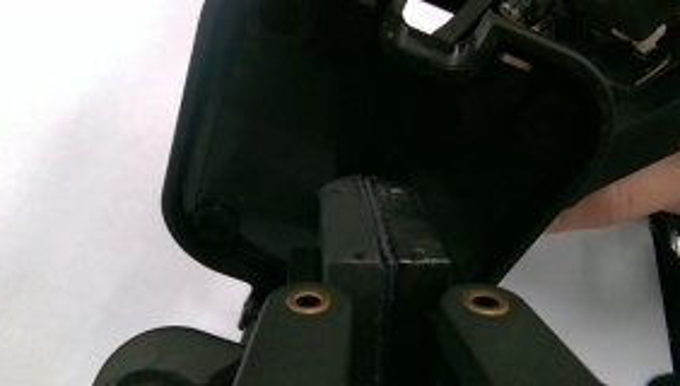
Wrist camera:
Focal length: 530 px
[request] Compared with the spot at column 56, row 264, is the spot at column 346, row 34 closer to the camera? Yes or no?
[reply] Yes
[request] Could you estimate how far the spot at column 90, row 244 is from the camera?
[reply] 20.5 centimeters
[request] how far past the spot at column 502, row 47 is the spot at column 239, row 271, depth-wise
[reply] 2.7 centimeters
[request] How far back from the lens is the spot at column 218, row 155?
[reply] 10.3 centimeters
